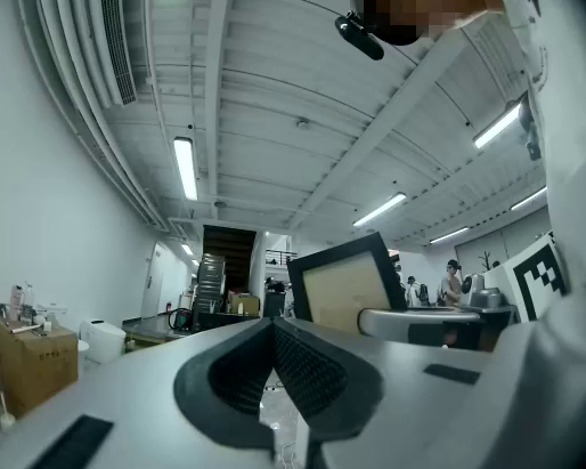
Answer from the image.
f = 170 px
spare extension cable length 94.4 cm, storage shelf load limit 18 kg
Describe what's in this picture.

A wide-angle view past dark textured gripper jaws into a white-walled workspace with a tilted framed panel, a cardboard box on the left, people in the background and strip lights on the ceiling.

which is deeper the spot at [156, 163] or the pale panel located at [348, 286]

the spot at [156, 163]

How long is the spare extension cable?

94.4 cm

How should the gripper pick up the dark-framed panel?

Grip it by the dark frame and keep the jaws off the pale middle area.

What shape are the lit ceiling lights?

Long, thin rectangles

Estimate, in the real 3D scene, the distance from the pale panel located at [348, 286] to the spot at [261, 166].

7.8 feet

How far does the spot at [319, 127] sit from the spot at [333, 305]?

6.7 feet

